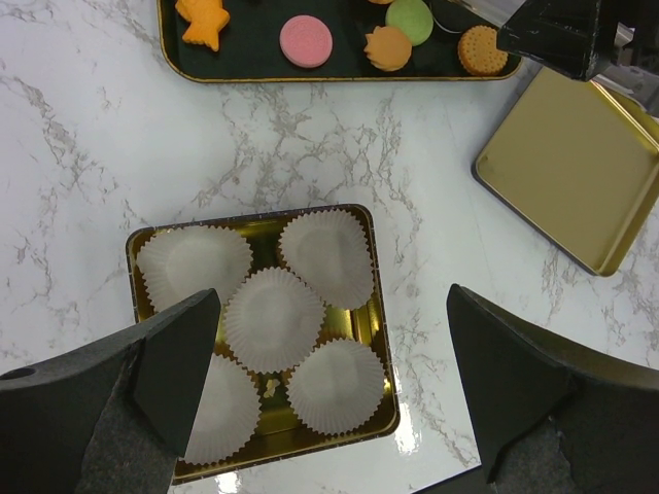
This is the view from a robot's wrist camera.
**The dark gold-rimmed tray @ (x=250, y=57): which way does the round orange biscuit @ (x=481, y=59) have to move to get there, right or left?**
left

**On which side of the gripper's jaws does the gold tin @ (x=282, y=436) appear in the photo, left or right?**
left

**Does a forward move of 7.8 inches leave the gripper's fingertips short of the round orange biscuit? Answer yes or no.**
Yes

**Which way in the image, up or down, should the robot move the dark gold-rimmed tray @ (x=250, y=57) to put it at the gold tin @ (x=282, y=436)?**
down

